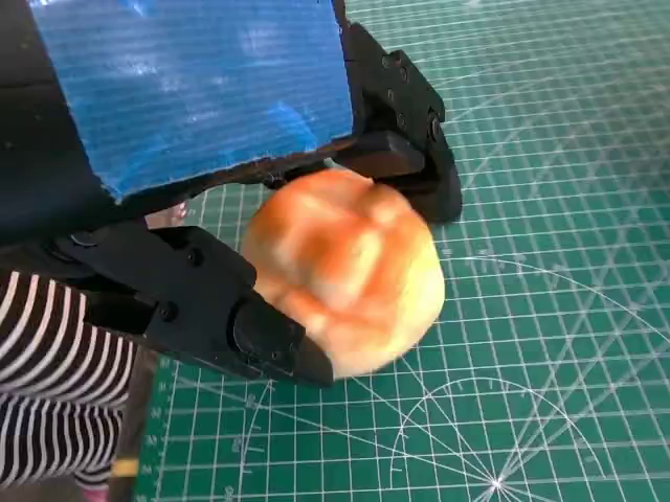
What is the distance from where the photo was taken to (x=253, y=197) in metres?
0.207

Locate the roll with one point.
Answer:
[345,267]

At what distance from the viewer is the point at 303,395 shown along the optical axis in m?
0.153

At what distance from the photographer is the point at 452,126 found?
0.706ft

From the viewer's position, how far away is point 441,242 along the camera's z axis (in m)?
0.180
